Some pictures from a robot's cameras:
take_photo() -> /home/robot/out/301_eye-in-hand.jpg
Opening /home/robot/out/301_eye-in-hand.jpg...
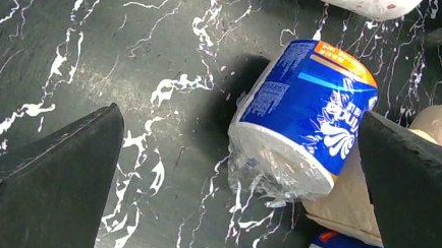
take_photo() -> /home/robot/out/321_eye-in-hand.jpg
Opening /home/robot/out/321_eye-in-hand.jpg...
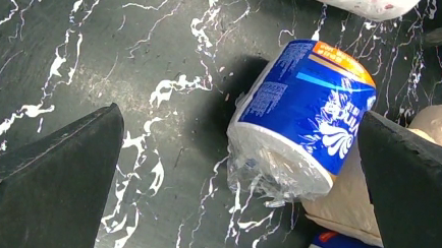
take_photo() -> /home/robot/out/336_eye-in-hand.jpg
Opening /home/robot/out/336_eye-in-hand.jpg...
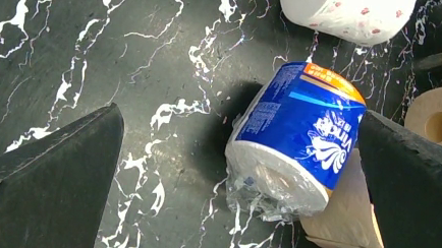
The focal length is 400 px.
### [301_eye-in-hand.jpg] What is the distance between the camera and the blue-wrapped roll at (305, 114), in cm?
It's about 32.3 centimetres away.

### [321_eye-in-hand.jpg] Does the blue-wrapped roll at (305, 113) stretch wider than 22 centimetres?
nope

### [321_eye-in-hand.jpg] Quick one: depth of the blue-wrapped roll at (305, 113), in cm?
Close to 32.4 centimetres.

